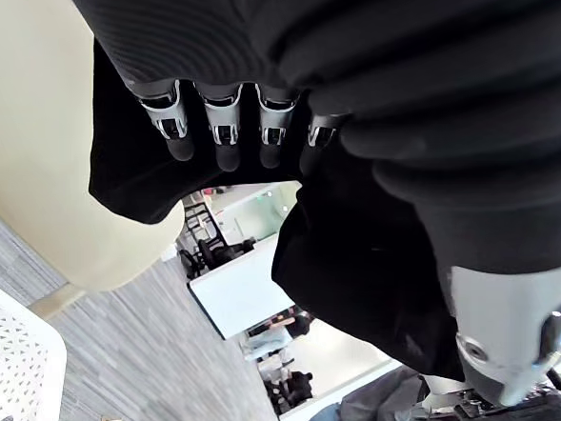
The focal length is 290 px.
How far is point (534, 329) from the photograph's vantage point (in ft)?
0.243

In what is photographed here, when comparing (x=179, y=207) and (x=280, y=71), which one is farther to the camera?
(x=179, y=207)

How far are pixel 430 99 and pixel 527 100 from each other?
0.014 meters

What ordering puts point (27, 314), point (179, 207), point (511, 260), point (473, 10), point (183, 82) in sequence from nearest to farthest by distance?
point (473, 10) → point (511, 260) → point (183, 82) → point (27, 314) → point (179, 207)

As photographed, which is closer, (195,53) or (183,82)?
(195,53)

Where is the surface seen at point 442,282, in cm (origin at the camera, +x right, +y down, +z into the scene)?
(4.5, 2.0, 8.1)

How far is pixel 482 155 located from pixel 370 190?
7.3 centimetres

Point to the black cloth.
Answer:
[369,252]

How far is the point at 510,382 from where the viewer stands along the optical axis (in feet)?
0.302

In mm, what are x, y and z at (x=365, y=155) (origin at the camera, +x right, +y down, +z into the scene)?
(19, -12, 64)

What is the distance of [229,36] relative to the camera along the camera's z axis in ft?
0.201

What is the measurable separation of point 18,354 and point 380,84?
1.252ft

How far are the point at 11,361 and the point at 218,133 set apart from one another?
1.073ft

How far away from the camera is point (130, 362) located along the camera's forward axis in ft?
4.612

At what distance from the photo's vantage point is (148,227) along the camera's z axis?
1.216 ft

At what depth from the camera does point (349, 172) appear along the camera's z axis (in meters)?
0.123

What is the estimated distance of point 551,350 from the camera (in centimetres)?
7.8

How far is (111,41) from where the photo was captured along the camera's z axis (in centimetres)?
6.4
